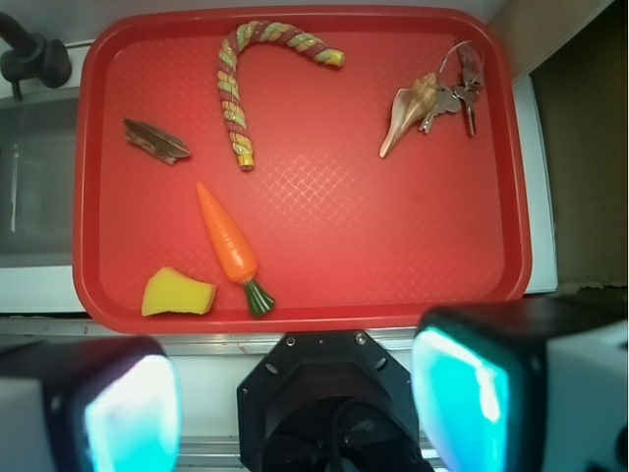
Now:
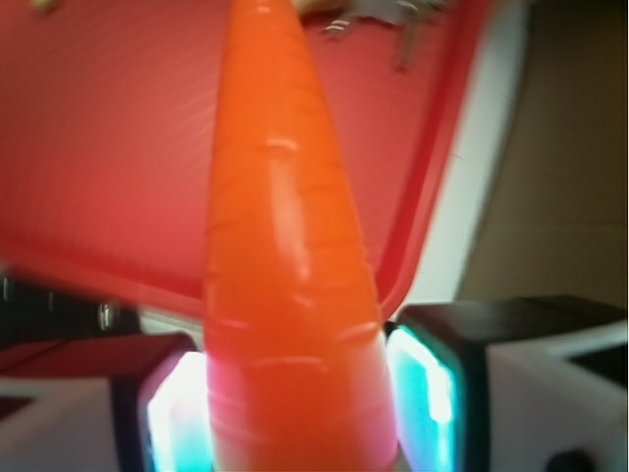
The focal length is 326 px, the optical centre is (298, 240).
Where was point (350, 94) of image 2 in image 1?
[446, 163]
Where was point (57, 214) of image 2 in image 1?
[303, 295]
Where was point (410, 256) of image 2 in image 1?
[521, 247]
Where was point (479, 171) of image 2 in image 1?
[540, 178]
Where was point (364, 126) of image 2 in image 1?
[461, 178]
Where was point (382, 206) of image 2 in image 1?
[491, 223]
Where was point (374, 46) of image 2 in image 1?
[449, 128]
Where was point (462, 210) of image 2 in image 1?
[540, 207]
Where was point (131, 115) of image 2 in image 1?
[327, 221]
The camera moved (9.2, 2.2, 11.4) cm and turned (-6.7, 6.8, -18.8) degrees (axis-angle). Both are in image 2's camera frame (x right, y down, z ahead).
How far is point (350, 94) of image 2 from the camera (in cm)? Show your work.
In image 1: (446, 163)
Lens distortion: small
Corrected for the turn = (446, 163) rotated by (6.7, -6.8, 18.8) degrees = (427, 172)
Disparity in y = 172 − 94 = 78 px
Pixels from centre = 172 − 240 = -68 px
Depth = (focal length × move down − pixels from centre × move ahead) ÷ disparity = (326 × 2.2 − (-68) × 11.4) ÷ 78 = (717.2 − (-775.2)) ÷ 78 = 1492.4 ÷ 78 = 19.1 cm
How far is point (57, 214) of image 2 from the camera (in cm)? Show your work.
In image 1: (303, 295)
Lens distortion: too large to triangulate
Depth by eye ≈ 17.0 cm
